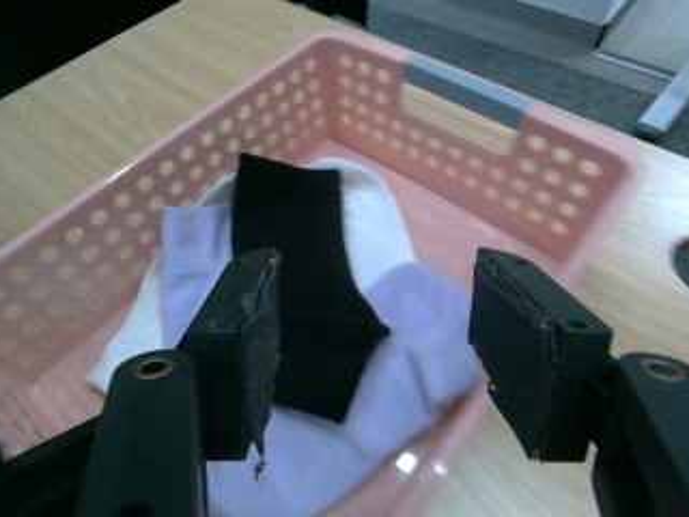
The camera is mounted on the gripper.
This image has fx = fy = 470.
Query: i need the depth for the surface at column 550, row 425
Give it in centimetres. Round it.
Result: About 7 centimetres from the camera.
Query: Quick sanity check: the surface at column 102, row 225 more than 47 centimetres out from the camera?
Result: No.
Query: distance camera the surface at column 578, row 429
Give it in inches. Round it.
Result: I'd say 3 inches.
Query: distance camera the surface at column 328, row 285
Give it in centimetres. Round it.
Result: Estimated at 27 centimetres.
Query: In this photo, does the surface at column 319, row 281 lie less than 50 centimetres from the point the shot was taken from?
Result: Yes.
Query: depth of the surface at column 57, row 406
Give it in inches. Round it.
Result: Its depth is about 10 inches.
